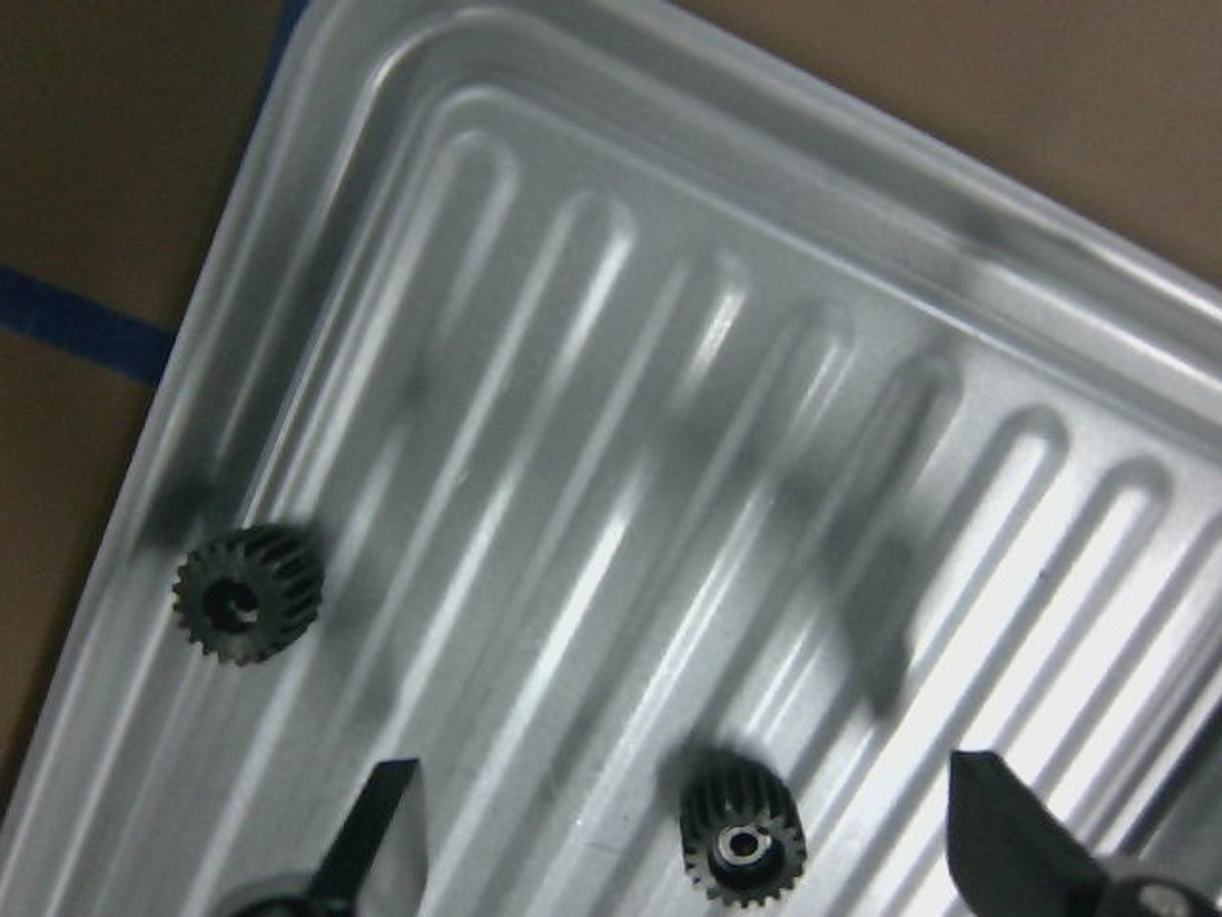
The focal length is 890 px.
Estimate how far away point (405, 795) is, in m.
0.135
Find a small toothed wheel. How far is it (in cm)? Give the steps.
Pixel: (249, 591)
Edge pixels: (221, 538), (278, 651)
Apparent span = √((278 − 221)² + (651 − 538)²) = 127 px
Real span ≈ 2.0 cm
Depth = focal length × real span / apparent span = 890 × 2.0 / 127 = 14.0 cm
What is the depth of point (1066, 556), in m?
0.152
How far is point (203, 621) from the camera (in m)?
0.143
